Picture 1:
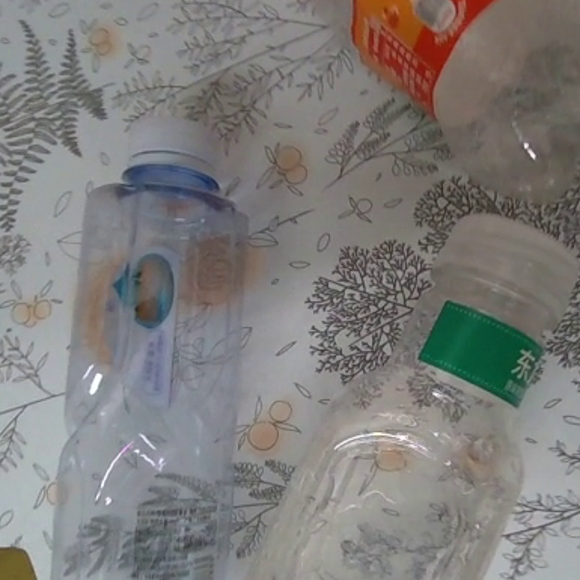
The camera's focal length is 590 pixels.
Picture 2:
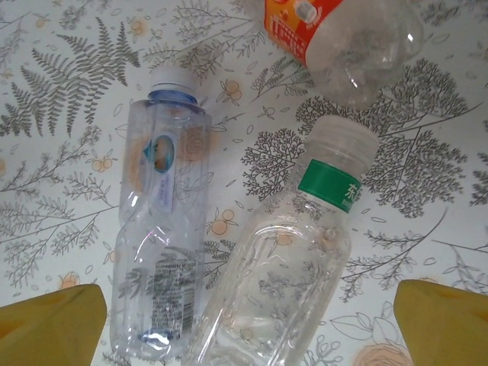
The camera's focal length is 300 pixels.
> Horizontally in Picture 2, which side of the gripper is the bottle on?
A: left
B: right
A
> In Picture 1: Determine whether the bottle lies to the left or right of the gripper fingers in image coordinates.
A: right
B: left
B
